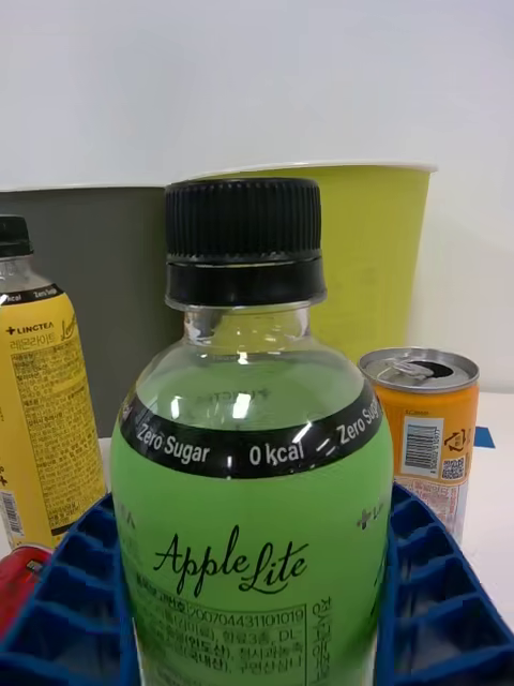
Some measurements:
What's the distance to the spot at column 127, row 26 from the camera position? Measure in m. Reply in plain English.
Close to 0.435 m.
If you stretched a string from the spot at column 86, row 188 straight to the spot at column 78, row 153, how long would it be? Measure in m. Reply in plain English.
Roughly 0.215 m in a straight line.
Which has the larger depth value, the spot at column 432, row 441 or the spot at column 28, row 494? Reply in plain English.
Farther: the spot at column 28, row 494
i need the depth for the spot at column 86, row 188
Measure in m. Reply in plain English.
Around 0.323 m.
